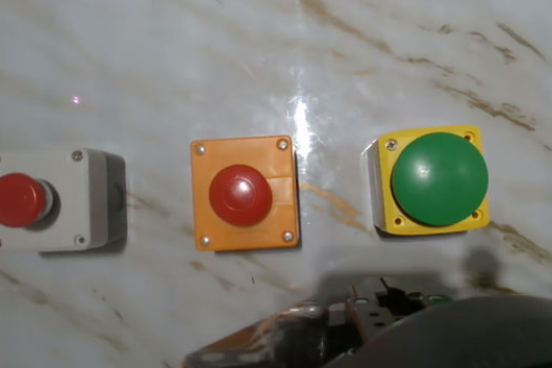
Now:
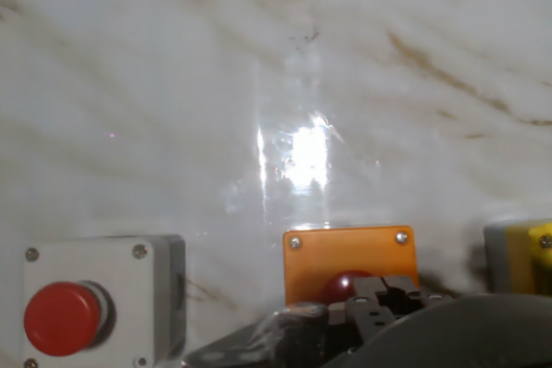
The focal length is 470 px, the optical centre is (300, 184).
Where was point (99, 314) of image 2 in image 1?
[45, 199]
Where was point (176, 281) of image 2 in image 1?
[116, 192]
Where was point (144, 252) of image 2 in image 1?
[81, 157]
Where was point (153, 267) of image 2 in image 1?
[88, 169]
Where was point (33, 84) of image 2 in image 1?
out of view
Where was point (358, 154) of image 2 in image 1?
[267, 88]
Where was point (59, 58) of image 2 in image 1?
[20, 12]
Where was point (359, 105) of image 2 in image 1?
[268, 48]
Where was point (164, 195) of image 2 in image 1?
[107, 123]
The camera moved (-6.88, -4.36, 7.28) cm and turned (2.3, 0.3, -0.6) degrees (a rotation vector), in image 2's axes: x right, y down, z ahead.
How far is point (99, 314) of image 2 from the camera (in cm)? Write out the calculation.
In image 1: (45, 199)
Lens distortion: small
Corrected for the turn = (45, 199) rotated by (-2.3, -0.3, 0.6) degrees = (41, 215)
Shift in y = 215 - 314 = -99 px
Pixels from centre = 215 - 184 = 31 px
Depth = (focal length * move down - pixels from centre * move ahead) / shift = (470 * (-4.36) - 31 * 7.28) / (-99) = (-2049.2 - 225.68) / (-99) = -2274.88 / (-99) = 23.0 cm
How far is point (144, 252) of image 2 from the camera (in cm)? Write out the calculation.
In image 1: (81, 157)
Lens distortion: small
Corrected for the turn = (81, 157) rotated by (-2.3, -0.3, 0.6) degrees = (79, 174)
Shift in y = 174 - 252 = -78 px
Pixels from centre = 174 - 184 = -10 px
Depth = (focal length * move down - pixels from centre * move ahead) / shift = (470 * (-4.36) - (-10) * 7.28) / (-78) = (-2049.2 - (-72.8)) / (-78) = -1976.4 / (-78) = 25.3 cm
